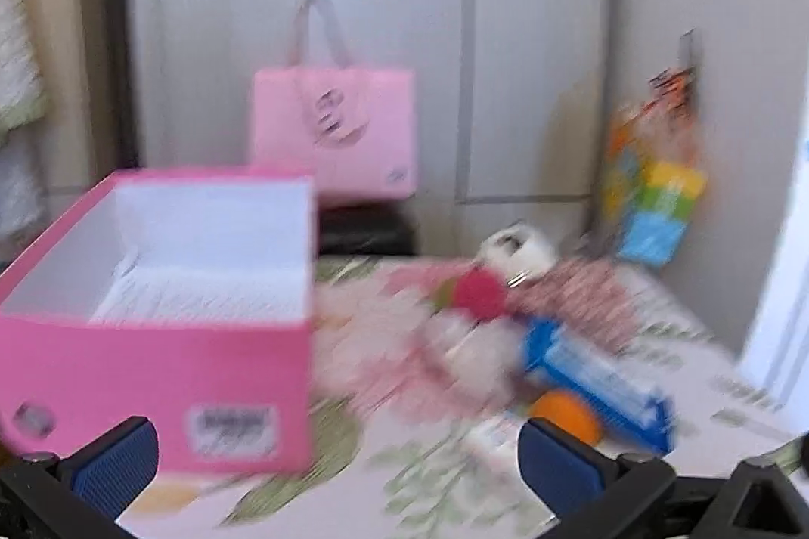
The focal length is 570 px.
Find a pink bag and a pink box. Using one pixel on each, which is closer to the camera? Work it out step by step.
Pink bag: pixel (340, 125), depth ≈ 104.4 cm
Pink box: pixel (164, 299), depth ≈ 51.4 cm
Compare the depths: 51.4 < 104.4
Answer: pink box
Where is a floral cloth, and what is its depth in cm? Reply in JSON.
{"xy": [391, 497], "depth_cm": 31.6}
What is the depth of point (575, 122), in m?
1.198
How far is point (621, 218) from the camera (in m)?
0.947
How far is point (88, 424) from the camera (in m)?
0.305
